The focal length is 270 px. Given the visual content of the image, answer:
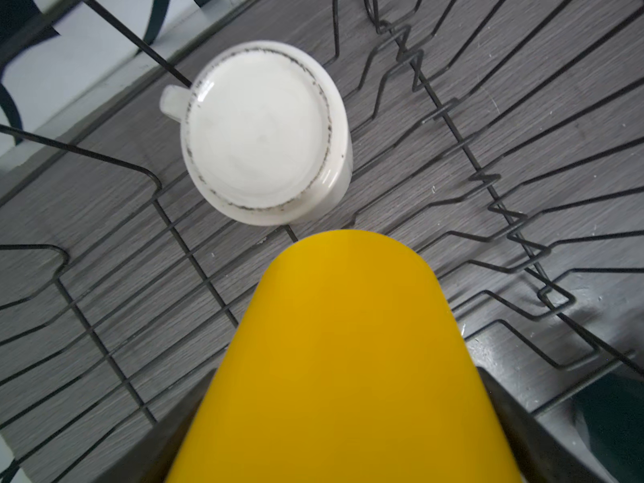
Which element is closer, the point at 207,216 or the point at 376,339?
the point at 376,339

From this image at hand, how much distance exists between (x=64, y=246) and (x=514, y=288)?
15.62 inches

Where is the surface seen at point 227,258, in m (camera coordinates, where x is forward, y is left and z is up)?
(0.239, 0.080, -0.013)

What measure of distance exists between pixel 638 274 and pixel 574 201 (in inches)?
3.17

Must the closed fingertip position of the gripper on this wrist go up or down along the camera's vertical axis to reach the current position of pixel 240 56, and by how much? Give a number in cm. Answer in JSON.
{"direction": "up", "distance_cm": 12.6}

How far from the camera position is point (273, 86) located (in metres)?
0.12

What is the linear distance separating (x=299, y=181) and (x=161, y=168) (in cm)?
18.3

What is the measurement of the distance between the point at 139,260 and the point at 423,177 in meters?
0.26

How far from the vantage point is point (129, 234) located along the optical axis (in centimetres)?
25.2

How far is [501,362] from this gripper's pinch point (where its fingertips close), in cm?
19.7

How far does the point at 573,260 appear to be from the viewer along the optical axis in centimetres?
21.0

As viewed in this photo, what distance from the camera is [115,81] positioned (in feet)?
0.81

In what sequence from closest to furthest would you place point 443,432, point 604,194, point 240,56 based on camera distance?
1. point 443,432
2. point 240,56
3. point 604,194

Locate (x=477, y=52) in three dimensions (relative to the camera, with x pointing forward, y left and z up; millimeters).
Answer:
(206, -128, 145)

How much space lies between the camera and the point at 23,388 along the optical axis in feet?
0.87

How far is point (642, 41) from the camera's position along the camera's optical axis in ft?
0.64

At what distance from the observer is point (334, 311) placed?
2.86 inches

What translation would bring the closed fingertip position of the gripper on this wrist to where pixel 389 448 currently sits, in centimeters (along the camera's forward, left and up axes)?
(-4.8, -0.5, 1.3)

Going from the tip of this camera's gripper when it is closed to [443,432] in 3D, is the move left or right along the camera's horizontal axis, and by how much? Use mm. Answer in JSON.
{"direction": "right", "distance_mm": 16}

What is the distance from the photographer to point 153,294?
24.9 centimetres

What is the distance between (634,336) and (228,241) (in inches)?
13.95

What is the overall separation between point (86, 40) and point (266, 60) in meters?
0.21

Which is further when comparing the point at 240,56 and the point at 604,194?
the point at 604,194

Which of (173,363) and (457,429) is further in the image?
(173,363)

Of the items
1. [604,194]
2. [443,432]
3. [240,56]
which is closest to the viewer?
[443,432]

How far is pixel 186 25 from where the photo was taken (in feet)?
0.79

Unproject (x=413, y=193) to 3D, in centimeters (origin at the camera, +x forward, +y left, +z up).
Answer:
(21.9, -7.8, 3.8)
